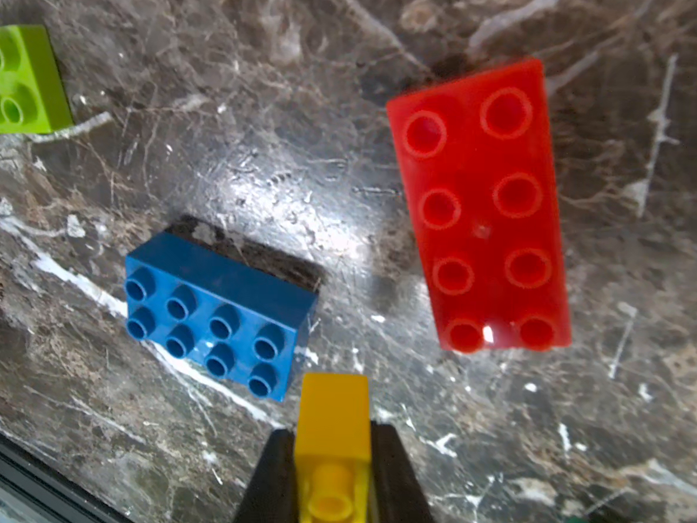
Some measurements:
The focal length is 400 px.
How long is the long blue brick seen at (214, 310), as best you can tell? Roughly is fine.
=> approximately 62 millimeters
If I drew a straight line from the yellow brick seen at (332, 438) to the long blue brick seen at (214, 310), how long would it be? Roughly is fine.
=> approximately 62 millimeters
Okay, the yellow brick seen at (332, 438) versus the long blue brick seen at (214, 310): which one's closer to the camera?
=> the yellow brick
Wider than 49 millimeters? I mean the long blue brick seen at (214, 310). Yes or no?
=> no
